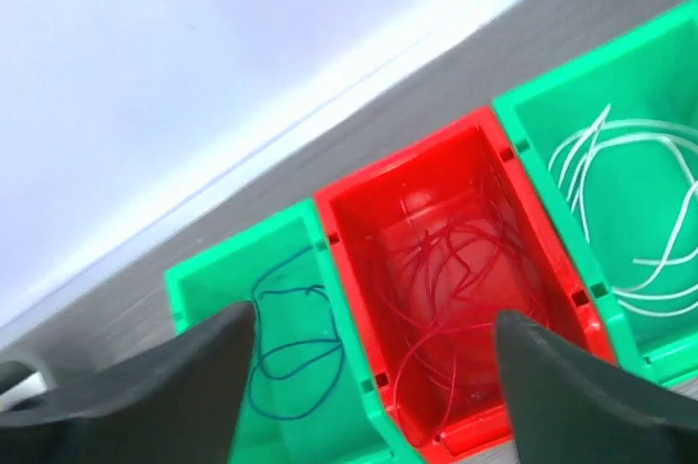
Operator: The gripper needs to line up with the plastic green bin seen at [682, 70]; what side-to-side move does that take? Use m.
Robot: Right 0.177m
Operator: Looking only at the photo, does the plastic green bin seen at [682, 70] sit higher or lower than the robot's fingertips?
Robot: Higher
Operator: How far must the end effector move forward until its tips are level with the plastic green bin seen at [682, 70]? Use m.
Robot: About 0.190m
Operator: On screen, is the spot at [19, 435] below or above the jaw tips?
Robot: Below
